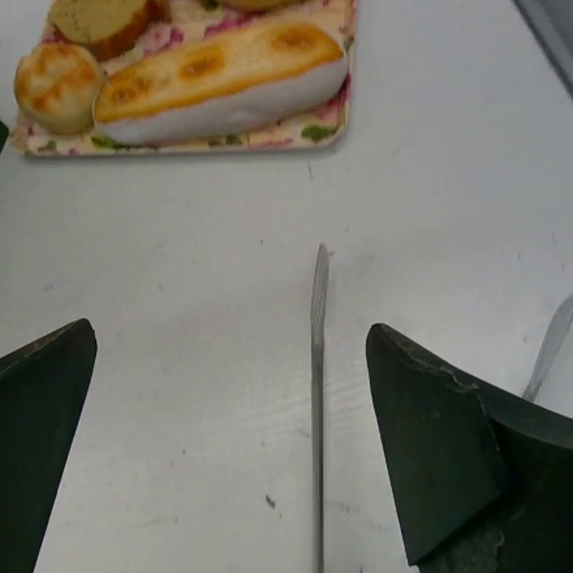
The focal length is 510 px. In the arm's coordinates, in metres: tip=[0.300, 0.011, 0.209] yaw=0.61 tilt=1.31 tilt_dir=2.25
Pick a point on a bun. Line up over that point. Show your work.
Bun: pixel (57, 82)
Where the gripper would land: (313, 424)
Error right in the picture ~ -0.189 m
Error up in the picture ~ 0.267 m
Picture right, in the arm's axes = (cos(yaw), sin(yaw)) = (cos(0.61), sin(0.61)) = (0.820, 0.573)
Picture up, in the arm's axes = (-sin(yaw), cos(yaw)) = (-0.573, 0.820)
Move = error right * picture right + error up * picture up = -0.189 * (0.820, 0.573) + 0.267 * (-0.573, 0.820) = (-0.308, 0.111) m
New position = tip + move = (0.300, 0.011) + (-0.308, 0.111) = (-0.008, 0.122) m
Distance to move = sqrt((-0.308)**2 + 0.111**2) = 0.327 m
Lined up already (within 0.02 m)? 0.327 >= 0.02, so no
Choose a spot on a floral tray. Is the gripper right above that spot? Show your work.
Floral tray: pixel (195, 20)
Where the gripper would land: (313, 424)
Error right in the picture ~ -0.088 m
Error up in the picture ~ 0.353 m
Picture right, in the arm's axes = (cos(yaw), sin(yaw)) = (cos(0.61), sin(0.61)) = (0.820, 0.573)
Picture up, in the arm's axes = (-sin(yaw), cos(yaw)) = (-0.573, 0.820)
Move = error right * picture right + error up * picture up = -0.088 * (0.820, 0.573) + 0.353 * (-0.573, 0.820) = (-0.274, 0.239) m
New position = tip + move = (0.300, 0.011) + (-0.274, 0.239) = (0.026, 0.250) m
Distance to move = sqrt((-0.274)**2 + 0.239**2) = 0.364 m
Lined up (within 0.02 m)? 0.364 >= 0.02, so no
